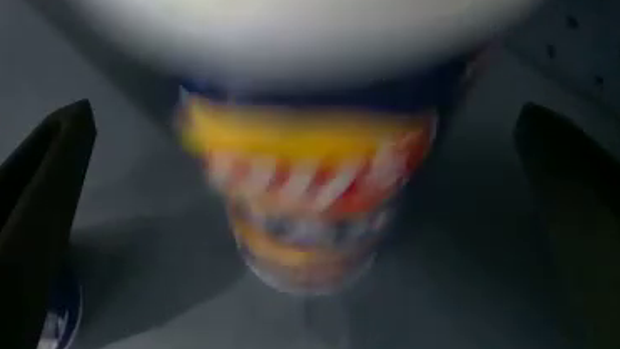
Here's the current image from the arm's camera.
pixel (99,49) distance to camera:
29.5 centimeters
dist pixel (478,112) to pixel (99,49):
20.1 centimeters
3D dist pixel (310,162) to pixel (401,259):
16.4 centimeters
larger camera distance pixel (310,162) or pixel (562,7):
pixel (562,7)
line length pixel (565,341) to pixel (562,7):
14.3 centimeters
sensor-to-pixel (478,112) distance:
28.1 centimeters
depth at pixel (401,259):
25.7 centimeters
